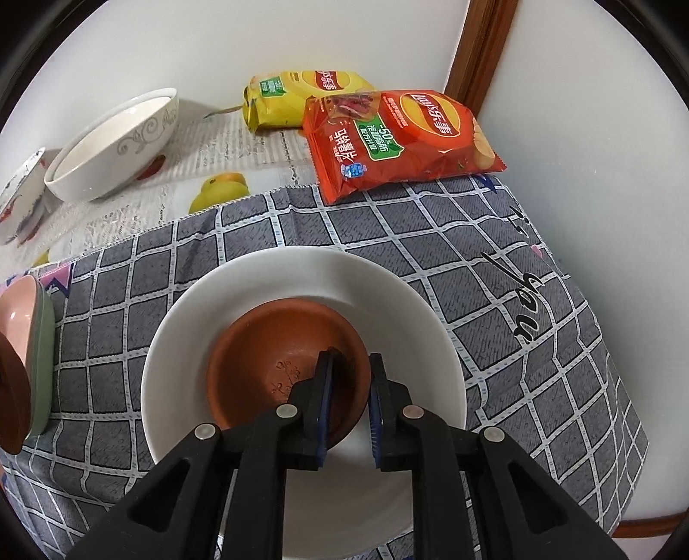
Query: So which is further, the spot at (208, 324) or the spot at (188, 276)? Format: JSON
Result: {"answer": "spot at (188, 276)"}
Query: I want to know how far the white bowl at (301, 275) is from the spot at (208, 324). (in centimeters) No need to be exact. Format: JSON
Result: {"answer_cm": 5}
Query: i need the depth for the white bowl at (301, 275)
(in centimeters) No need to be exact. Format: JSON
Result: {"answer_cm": 11}
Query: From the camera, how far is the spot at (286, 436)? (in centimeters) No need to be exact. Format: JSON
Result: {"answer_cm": 7}
